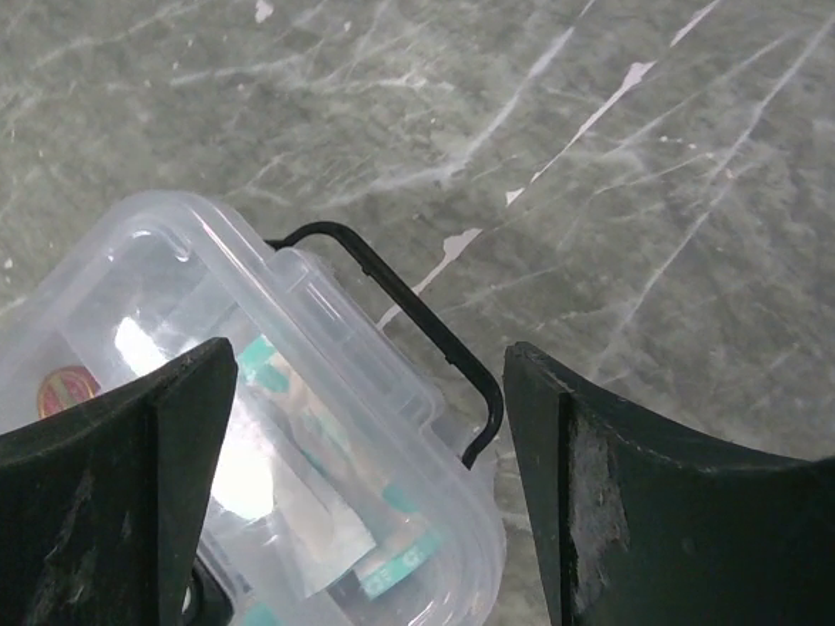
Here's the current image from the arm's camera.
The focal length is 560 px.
the black handle at <457, 354> left-right offset from the fingertips: Right: 0.036 m
fingertip approach distance the black handle at <457, 354>: 0.068 m
